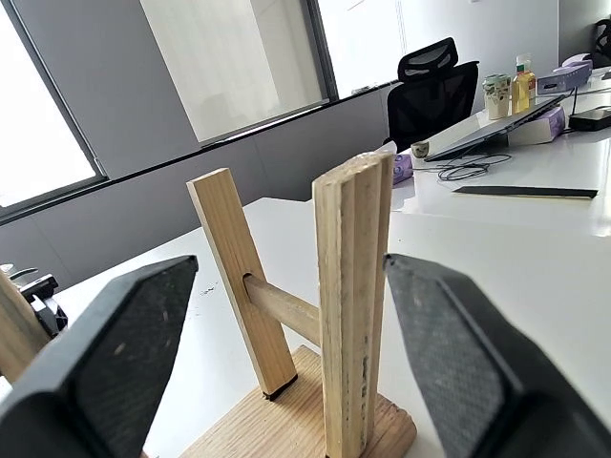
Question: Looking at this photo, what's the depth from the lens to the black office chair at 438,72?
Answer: 152.9 centimeters.

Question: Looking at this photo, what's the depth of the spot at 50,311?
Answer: 22.5 centimeters.

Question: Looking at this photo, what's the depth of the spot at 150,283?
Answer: 7.4 centimeters.

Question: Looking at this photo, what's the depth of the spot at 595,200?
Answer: 44.0 centimeters.

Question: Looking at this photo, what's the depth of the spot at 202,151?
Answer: 148.8 centimeters.

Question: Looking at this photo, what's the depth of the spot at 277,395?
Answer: 28.2 centimeters.

